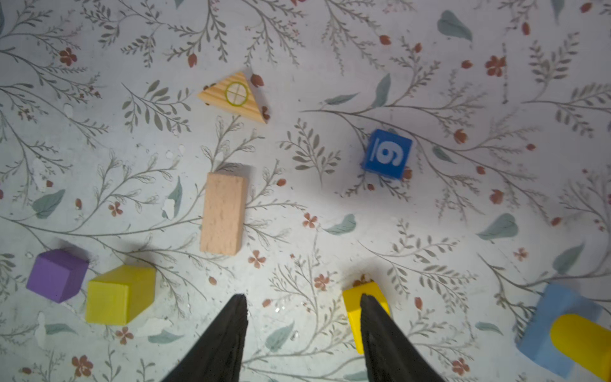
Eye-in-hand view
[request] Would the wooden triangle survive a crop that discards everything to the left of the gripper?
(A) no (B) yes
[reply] A
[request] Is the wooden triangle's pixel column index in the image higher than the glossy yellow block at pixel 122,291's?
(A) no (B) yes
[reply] B
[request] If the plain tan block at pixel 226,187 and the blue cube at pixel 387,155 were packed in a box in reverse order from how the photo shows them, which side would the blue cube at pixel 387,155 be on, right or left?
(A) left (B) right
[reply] A
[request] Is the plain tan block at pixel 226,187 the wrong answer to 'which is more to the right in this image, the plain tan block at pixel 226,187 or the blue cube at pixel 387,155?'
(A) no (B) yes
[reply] B
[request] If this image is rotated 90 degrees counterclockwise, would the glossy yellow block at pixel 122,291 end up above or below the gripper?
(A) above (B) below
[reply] B
